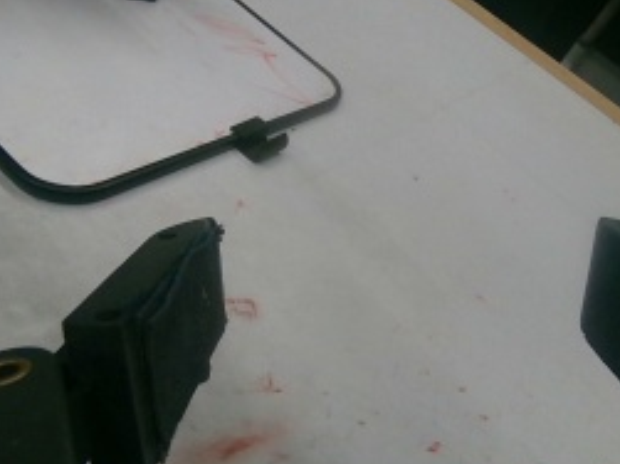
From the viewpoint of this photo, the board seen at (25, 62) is 8.5 in away.
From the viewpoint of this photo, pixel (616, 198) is 12.6 in away.
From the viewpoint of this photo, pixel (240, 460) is 5.7 in away.
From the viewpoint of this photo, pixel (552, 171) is 12.3 in away.
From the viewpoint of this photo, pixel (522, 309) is 8.7 in away.
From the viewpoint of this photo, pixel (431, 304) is 8.1 in away.
